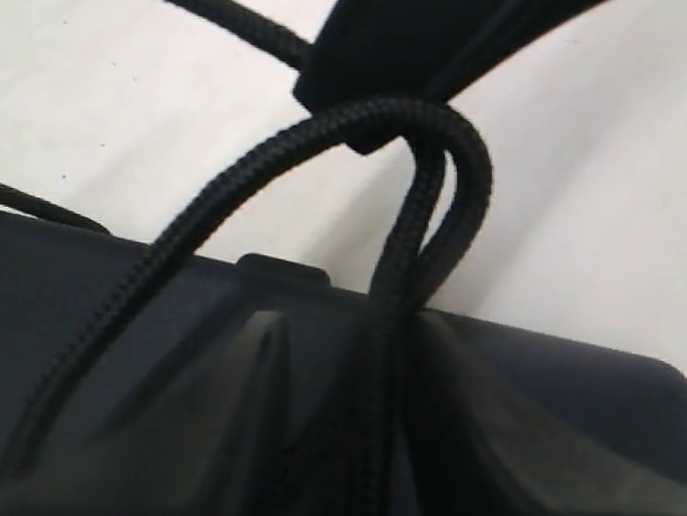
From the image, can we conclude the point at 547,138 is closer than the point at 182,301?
No

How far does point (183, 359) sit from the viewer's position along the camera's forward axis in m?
0.164

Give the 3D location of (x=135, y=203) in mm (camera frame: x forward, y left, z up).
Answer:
(249, 89, 23)

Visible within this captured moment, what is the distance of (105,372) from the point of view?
0.528 ft

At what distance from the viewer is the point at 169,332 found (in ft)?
0.544

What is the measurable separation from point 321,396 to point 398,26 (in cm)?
9.9

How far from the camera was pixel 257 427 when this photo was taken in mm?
88

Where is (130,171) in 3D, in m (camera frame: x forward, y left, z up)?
(0.255, 0.093, 0.038)

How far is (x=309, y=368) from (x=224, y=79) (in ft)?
0.551

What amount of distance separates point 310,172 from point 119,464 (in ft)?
0.676

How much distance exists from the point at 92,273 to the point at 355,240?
0.367 feet

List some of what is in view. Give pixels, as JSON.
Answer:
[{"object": "black cord", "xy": [332, 120]}]

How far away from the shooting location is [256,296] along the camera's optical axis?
17.2 cm

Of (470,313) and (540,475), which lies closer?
(540,475)

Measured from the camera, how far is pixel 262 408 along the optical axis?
0.091m

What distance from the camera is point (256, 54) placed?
28.2cm

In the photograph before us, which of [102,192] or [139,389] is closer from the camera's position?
[139,389]

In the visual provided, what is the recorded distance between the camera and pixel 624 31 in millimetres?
308
